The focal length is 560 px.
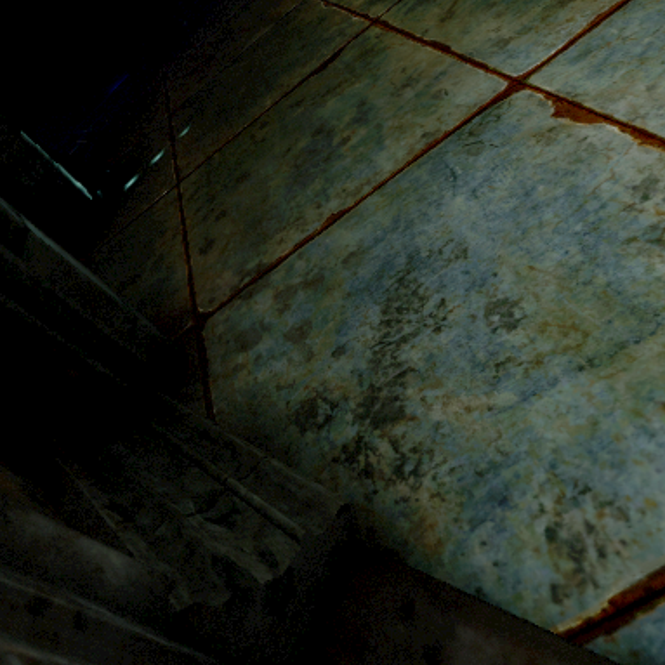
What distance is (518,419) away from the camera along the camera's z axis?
950 millimetres

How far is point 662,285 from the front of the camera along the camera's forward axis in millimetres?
952

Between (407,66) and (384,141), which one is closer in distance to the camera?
(384,141)

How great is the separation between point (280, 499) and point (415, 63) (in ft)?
5.12

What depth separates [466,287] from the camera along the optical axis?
3.84 feet

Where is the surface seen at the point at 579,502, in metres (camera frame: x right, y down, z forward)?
(0.33, 0.23, 0.83)

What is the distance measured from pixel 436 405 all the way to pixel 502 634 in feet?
1.24

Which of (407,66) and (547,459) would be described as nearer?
(547,459)

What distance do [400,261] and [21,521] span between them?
38.1 inches

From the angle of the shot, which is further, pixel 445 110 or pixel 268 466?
pixel 445 110

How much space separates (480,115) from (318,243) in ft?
1.80

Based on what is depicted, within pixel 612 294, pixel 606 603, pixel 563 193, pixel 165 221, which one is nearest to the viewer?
pixel 606 603

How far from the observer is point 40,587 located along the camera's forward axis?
22.4 inches

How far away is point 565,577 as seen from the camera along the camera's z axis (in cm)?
79

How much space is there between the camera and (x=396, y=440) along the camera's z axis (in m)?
1.05

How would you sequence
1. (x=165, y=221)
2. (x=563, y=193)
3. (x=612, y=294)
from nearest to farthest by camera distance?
(x=612, y=294) → (x=563, y=193) → (x=165, y=221)

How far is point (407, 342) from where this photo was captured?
1.17 meters

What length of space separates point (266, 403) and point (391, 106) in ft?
3.57

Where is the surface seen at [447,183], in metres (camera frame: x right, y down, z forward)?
(0.28, -0.38, 1.40)

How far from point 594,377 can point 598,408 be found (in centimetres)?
5

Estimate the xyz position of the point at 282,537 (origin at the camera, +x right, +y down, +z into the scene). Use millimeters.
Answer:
(-82, 310, 875)

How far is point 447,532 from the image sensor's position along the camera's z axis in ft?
2.97

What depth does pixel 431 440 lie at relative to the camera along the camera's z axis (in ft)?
3.32
